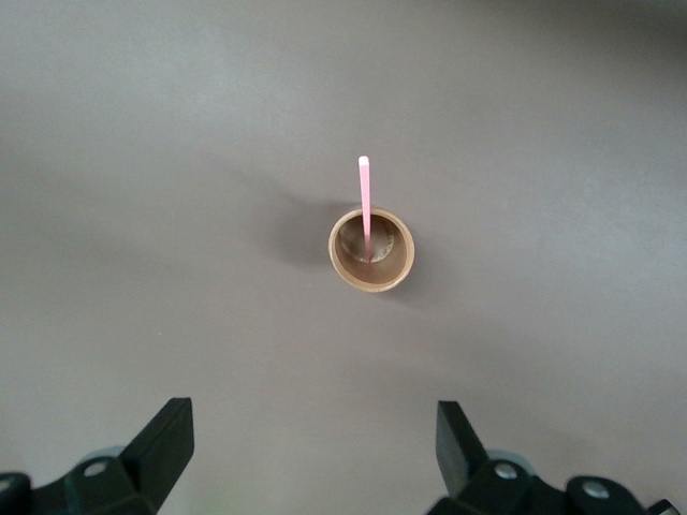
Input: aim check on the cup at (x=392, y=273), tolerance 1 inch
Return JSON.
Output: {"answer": false}
